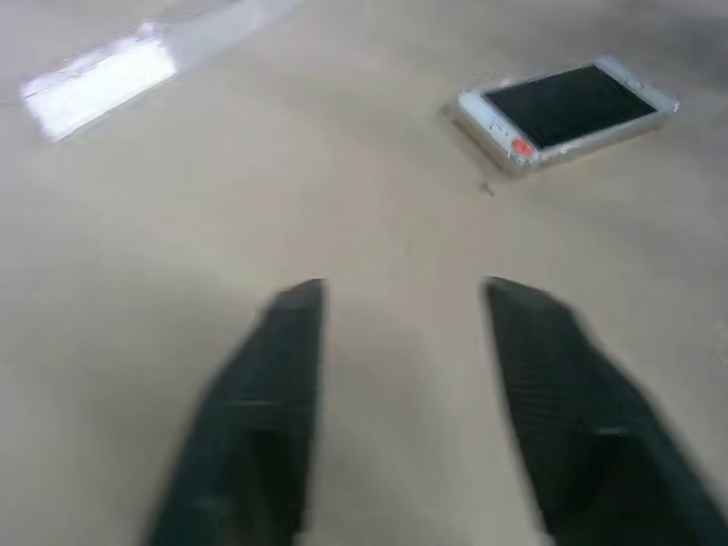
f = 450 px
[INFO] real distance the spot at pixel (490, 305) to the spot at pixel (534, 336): 2 centimeters
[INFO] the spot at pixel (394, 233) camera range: 17 centimeters
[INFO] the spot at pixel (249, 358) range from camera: 7 centimeters
